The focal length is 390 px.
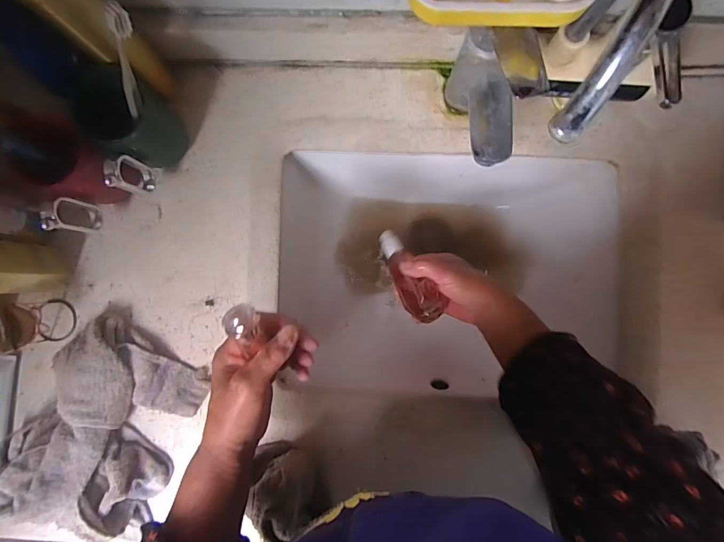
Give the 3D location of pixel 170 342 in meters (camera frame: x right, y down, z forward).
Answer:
(-0.225, 0.084, 0.461)

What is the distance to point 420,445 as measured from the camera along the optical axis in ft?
1.48

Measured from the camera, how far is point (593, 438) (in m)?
0.32

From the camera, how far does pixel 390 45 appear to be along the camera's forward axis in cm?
42.9

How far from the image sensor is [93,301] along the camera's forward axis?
46.5cm

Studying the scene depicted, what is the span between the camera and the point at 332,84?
1.532ft

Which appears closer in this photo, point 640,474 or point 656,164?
point 640,474

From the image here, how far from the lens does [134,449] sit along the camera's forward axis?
44.9 centimetres

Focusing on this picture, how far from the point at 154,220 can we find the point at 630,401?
52.3 cm

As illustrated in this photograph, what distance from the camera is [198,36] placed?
423mm

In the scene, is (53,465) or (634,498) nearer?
(634,498)

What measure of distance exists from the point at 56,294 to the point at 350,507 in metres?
0.42

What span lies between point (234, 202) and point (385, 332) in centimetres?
27.9

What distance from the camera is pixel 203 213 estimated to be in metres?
0.47

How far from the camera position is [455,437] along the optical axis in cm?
45.0

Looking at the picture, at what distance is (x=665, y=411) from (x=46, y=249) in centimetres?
73.2

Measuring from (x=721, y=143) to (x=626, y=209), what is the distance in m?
0.12

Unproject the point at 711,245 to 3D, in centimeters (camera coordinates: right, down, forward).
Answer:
(39.0, -2.9, 43.8)

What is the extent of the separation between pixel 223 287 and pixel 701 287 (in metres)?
0.54

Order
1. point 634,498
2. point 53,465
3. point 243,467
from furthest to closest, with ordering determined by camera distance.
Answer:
point 53,465 → point 243,467 → point 634,498

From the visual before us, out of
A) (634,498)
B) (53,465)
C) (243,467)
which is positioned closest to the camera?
(634,498)

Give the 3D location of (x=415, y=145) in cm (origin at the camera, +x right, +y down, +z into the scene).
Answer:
(6.3, -15.0, 47.0)

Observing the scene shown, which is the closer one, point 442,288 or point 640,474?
point 640,474
